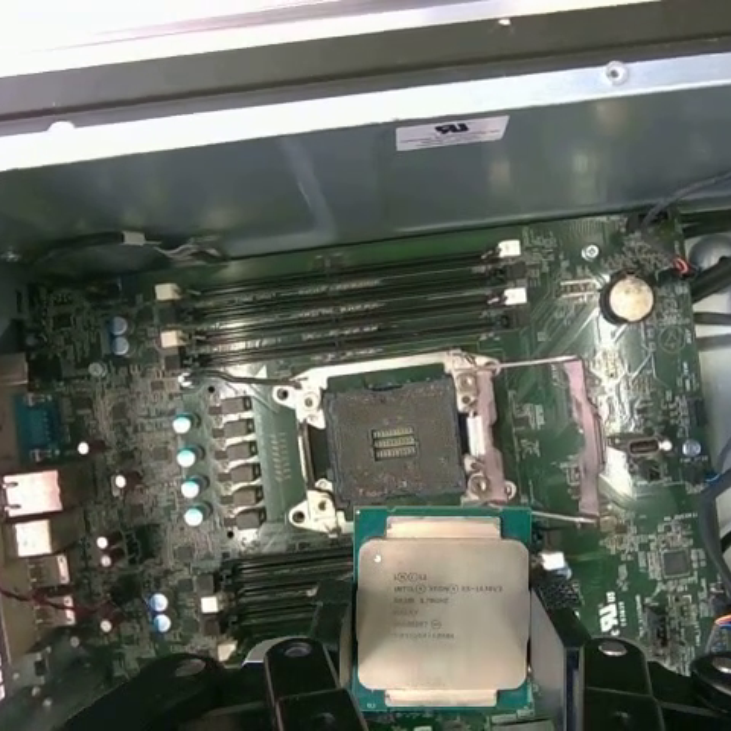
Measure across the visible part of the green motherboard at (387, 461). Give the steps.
Physical size: about 28.0 cm
Edges: (97, 483), (705, 438)
Apparent size = sqrt((705 - 97)^2 + (483 - 438)^2) = 610 px
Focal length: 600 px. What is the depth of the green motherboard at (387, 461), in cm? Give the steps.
Distance = focal length * physical size / apparent size = 600 * 28.0 / 610 = 27.5 cm
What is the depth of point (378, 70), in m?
0.126
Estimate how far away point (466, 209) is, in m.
0.250
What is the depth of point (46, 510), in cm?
24.9
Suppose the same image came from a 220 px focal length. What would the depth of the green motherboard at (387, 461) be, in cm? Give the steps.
Distance = focal length * physical size / apparent size = 220 * 28.0 / 610 = 10.1 cm
